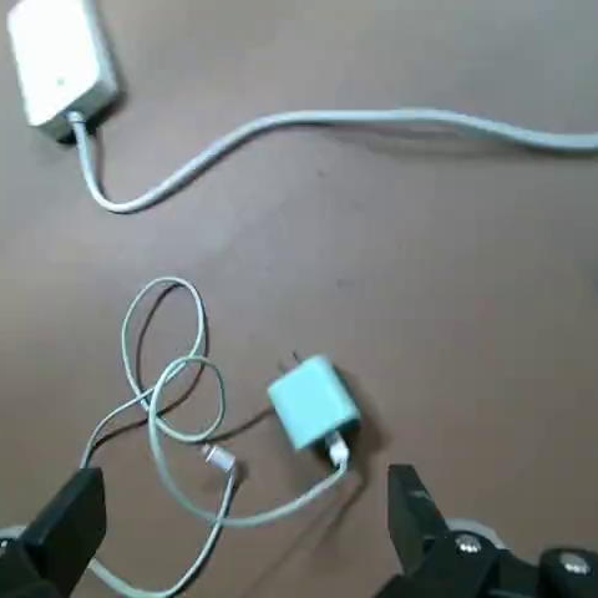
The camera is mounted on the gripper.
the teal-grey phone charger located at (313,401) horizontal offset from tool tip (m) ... right by 0.029
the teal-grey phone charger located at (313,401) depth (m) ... 0.285
